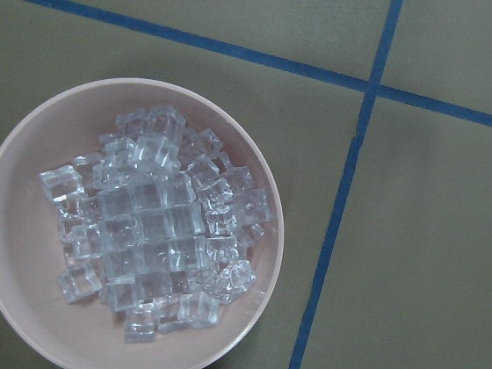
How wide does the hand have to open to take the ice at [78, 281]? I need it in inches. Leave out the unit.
1.1

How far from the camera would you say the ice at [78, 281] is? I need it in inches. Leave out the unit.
12.5

